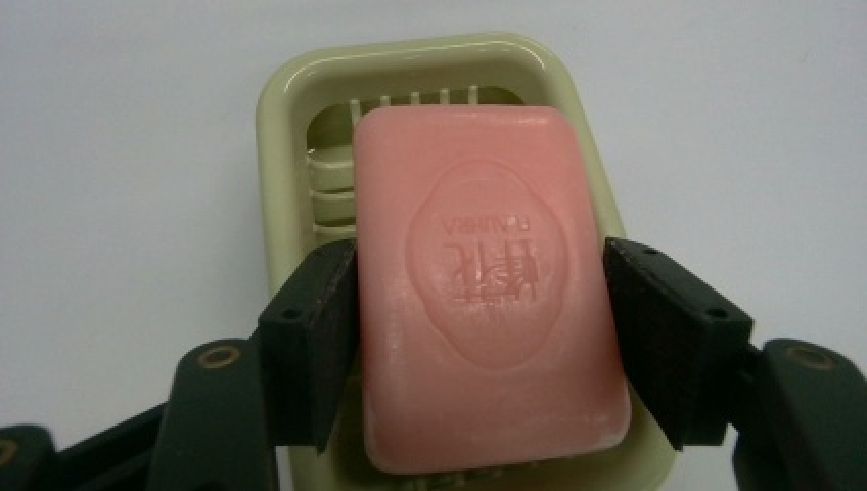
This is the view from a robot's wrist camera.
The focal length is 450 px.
the pink soap bar end-to-end length (cm) = 6.7
breadth of the pink soap bar (cm) = 4.6
sensor-to-pink soap bar distance (cm) = 7.7
